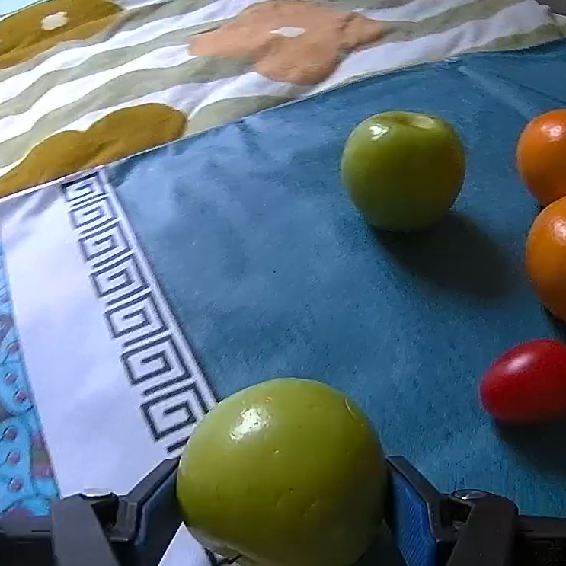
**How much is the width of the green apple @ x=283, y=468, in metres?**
0.048

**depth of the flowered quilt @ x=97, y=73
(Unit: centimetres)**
72.7

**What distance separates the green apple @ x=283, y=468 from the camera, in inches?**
4.6

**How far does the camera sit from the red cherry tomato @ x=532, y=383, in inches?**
6.6

